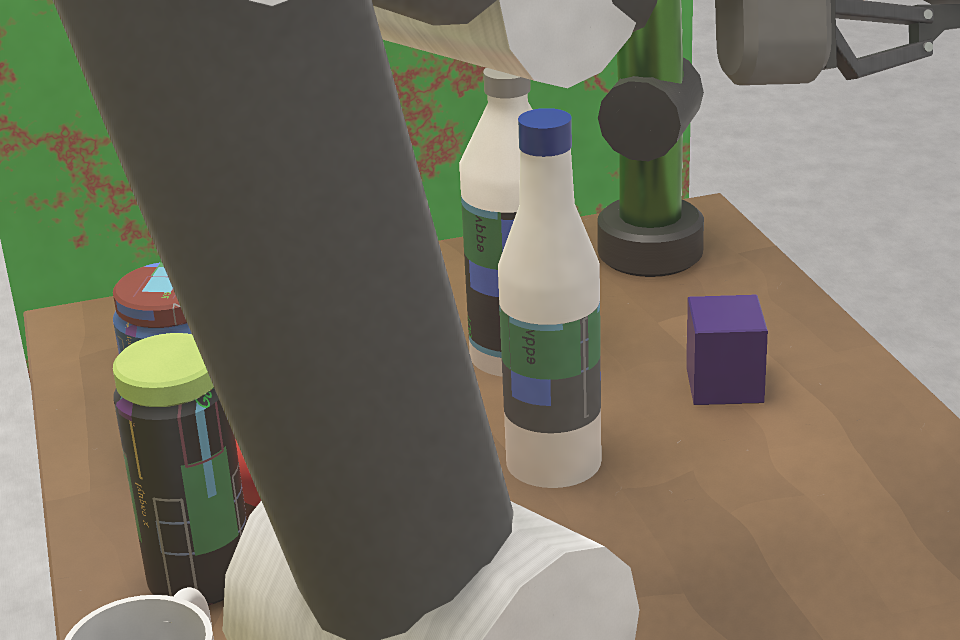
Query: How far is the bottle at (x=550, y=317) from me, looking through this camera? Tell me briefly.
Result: Roughly 932 mm from the viewpoint.
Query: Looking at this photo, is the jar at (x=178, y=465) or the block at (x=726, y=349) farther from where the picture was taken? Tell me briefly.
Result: The block is further.
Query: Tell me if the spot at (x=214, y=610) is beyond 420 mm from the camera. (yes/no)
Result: Yes.
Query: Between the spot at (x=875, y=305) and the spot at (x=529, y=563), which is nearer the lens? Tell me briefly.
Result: Should be the spot at (x=529, y=563).
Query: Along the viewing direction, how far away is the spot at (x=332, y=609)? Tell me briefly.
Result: About 540 mm from the camera.
